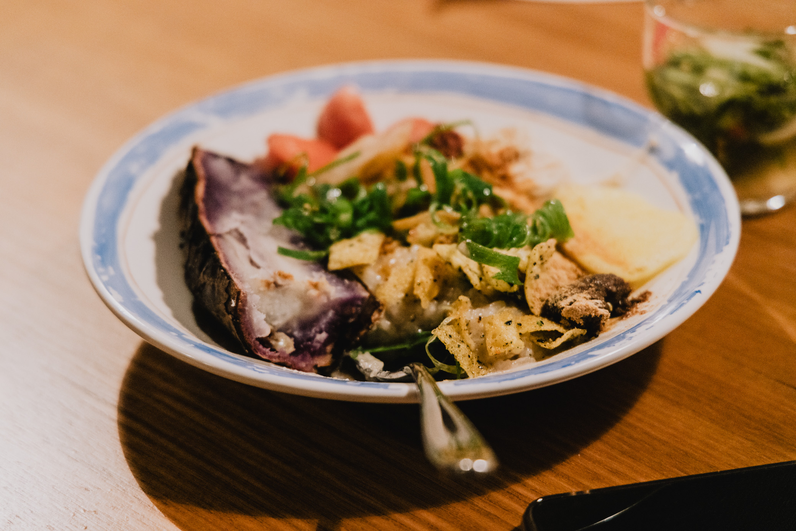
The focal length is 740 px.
Is the purple yam slice near (260, 274) less than 510 mm out from the lens? Answer: yes
Judging by depth only, is the spot at pixel (651, 128) nearer to the viewer than the scallion garnish near (302, 254)? Answer: no
Give the depth of the spot at pixel (524, 439) relative to the camera. Tell me briefly. Answer: 249 mm or so.
Based on this photo, what's the distance between the purple yam slice near (260, 274) and the scallion garnish near (302, 254)? Tell me briefly. Answer: Roughly 23 mm.
Let me know the depth of the spot at pixel (101, 335). Tell me briefly. Answer: Its depth is about 296 mm.
Tell me how far into the scene the spot at pixel (781, 322) sits, measured from the camera. Tell me briefly. Answer: It's roughly 293 mm from the lens.
How far would I have to move to get from the spot at pixel (101, 335) to the spot at pixel (651, 128) in a straight line? Tell me briefly. Answer: It comes to 259 mm.
